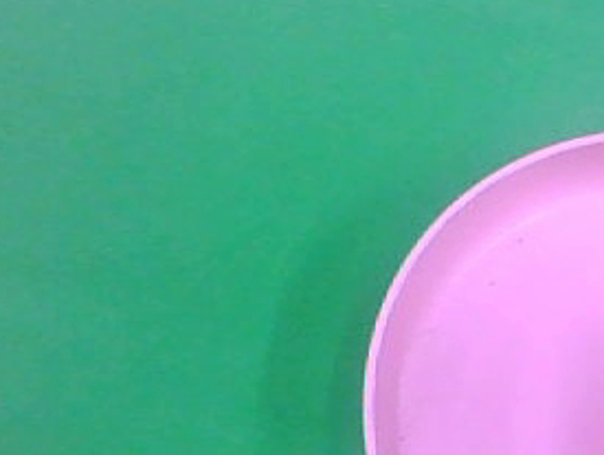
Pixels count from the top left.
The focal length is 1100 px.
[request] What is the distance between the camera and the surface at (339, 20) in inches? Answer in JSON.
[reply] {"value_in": 17.1}
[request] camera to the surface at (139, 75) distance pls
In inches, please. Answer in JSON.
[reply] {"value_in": 16.5}
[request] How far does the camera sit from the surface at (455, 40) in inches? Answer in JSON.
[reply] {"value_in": 16.9}
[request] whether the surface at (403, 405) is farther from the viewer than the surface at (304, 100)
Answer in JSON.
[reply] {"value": false}
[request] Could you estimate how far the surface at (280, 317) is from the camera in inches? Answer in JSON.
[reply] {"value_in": 14.5}
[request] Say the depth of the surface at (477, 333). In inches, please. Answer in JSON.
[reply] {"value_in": 14.0}
